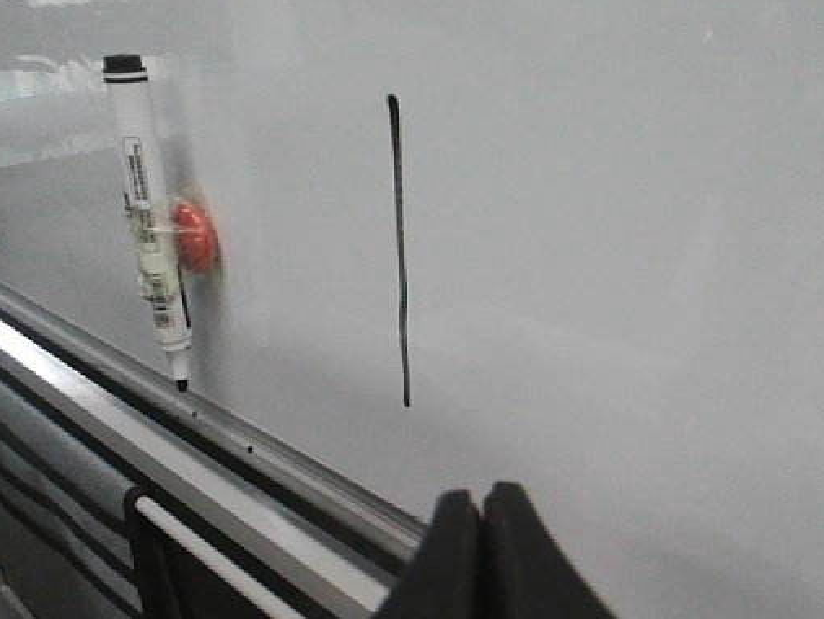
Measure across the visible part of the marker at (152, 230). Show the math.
True size ≈ 13.8 cm
Edges: (121, 54), (181, 390)
Size in pixels = √((181 - 121)² + (390 - 54)²) = 341 px
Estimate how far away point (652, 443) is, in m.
0.21
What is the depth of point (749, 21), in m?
0.16
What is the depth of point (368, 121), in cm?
24.1
